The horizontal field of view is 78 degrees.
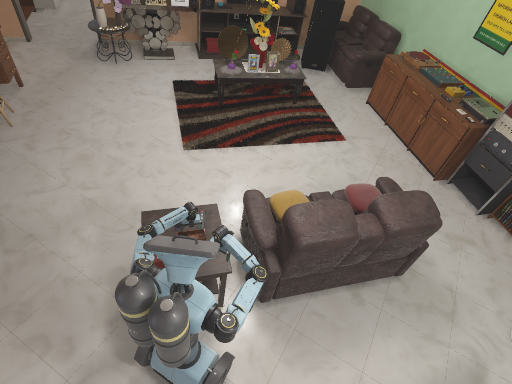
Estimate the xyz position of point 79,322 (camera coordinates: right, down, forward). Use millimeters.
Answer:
(-1282, 948, 2290)

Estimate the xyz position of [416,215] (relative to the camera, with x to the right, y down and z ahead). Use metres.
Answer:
(1.118, 0.164, 2.196)

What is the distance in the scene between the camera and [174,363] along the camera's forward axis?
131.4cm

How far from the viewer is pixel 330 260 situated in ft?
7.384

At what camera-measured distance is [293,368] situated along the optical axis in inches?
89.04

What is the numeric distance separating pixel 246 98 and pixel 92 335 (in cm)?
361.3

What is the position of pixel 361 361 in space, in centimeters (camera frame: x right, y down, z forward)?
(78.8, 126.5, 235.4)

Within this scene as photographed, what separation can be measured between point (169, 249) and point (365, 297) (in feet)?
6.954

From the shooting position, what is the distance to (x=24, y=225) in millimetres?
2779

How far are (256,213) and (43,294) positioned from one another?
1729 mm

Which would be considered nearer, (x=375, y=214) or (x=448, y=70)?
(x=375, y=214)

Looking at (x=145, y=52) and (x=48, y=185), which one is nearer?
(x=48, y=185)

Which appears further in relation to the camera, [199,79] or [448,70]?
[199,79]

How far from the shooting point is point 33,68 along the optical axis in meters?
4.557

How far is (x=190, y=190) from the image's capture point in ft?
10.880

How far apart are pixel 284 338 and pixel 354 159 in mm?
2482

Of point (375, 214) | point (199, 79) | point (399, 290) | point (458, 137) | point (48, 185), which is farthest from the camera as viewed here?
point (199, 79)

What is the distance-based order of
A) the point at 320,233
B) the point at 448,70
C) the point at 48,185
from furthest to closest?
1. the point at 448,70
2. the point at 48,185
3. the point at 320,233

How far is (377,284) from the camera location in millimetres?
2825

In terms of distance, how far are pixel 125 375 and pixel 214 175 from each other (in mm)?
2037

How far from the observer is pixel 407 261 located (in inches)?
105.69

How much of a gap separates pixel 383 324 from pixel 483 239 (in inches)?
67.02

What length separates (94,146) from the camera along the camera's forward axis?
3.592 m
